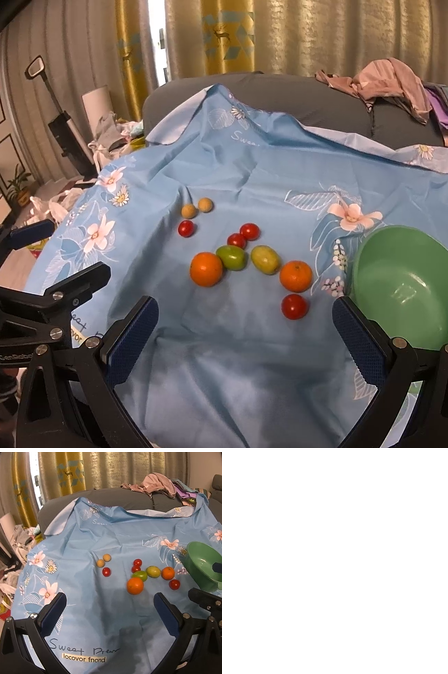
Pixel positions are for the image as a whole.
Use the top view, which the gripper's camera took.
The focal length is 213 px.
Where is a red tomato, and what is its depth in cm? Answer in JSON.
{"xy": [294, 306], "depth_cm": 23.4}
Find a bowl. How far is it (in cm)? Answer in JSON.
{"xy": [415, 285], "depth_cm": 24.7}
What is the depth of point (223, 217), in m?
0.375
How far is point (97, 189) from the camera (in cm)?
41.9
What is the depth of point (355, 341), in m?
0.078
